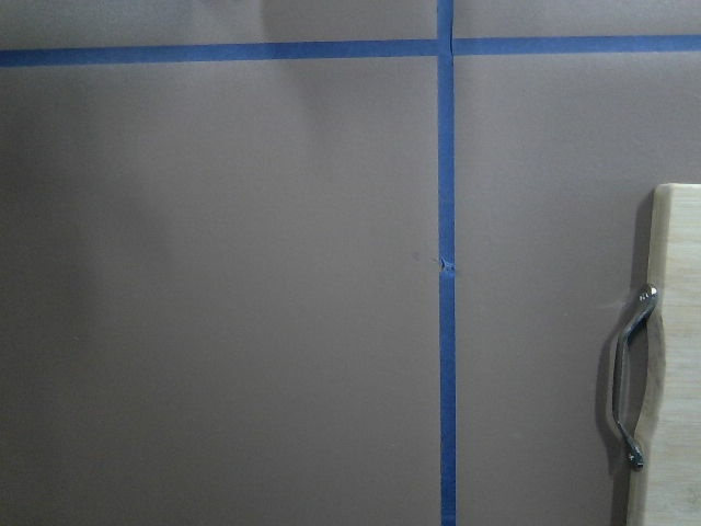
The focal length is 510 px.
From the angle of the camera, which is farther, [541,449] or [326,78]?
[541,449]

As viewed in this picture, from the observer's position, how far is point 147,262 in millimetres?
321

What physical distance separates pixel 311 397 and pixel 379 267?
94 mm

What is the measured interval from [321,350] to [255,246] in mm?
78

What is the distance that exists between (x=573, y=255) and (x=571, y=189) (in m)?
0.042

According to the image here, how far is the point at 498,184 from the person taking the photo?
318 mm

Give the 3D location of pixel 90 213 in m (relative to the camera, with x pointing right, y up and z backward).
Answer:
(-0.163, 0.033, -0.318)

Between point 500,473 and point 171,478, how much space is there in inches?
8.48

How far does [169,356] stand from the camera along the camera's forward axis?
0.327 meters

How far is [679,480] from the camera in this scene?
0.317m

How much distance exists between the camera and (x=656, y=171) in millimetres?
317

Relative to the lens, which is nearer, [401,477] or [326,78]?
[326,78]

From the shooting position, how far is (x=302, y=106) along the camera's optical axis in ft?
1.027

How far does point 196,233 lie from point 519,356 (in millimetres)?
220

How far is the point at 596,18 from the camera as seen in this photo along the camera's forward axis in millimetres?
309

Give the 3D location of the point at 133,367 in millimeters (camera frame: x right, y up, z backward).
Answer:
(-140, -65, -327)

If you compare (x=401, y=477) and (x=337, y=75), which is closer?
(x=337, y=75)

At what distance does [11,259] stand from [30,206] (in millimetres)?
36

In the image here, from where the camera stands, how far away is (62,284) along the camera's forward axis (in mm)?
322

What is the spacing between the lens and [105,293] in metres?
0.323

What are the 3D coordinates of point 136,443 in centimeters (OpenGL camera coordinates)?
(-14.0, -11.5, -33.2)
